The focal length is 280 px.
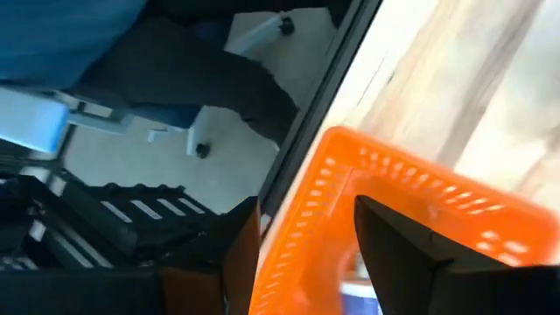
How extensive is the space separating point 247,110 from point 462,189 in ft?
1.860

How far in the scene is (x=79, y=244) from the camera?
28.2 cm

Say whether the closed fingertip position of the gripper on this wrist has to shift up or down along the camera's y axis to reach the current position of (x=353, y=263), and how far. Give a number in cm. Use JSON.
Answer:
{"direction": "down", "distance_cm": 5.4}

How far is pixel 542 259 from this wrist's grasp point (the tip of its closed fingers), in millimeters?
104

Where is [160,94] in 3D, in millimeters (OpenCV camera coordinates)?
(-281, -144, 624)

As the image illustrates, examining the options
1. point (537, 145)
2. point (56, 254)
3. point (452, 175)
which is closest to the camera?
point (452, 175)

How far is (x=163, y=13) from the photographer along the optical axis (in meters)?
0.588

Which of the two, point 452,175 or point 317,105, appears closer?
point 452,175

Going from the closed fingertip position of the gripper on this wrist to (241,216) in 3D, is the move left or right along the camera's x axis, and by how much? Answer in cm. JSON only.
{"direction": "left", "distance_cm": 2.4}

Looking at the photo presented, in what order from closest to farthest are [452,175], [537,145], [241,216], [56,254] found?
1. [241,216]
2. [452,175]
3. [537,145]
4. [56,254]

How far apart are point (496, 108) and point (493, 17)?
0.063 metres

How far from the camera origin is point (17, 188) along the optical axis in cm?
28.3

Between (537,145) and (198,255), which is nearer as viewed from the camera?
(198,255)

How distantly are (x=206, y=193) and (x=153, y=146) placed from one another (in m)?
0.361

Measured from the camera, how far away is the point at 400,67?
206 millimetres

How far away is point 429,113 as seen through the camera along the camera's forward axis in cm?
19.6

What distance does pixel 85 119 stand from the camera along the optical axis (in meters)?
0.749

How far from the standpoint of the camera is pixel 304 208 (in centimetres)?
17.0

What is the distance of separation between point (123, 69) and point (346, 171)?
55.8cm

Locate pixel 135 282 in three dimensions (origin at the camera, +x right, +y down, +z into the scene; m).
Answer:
(-0.019, 0.015, 0.035)

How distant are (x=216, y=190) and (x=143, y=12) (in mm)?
714

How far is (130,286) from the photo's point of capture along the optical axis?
1.39 inches

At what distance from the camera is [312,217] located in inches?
7.32

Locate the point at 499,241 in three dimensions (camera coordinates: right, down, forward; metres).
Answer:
(0.113, 0.044, 0.150)

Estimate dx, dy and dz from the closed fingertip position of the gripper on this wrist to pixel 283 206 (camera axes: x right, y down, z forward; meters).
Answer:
(-0.014, 0.019, 0.113)

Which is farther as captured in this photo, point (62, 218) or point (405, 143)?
point (62, 218)

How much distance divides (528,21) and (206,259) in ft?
0.783
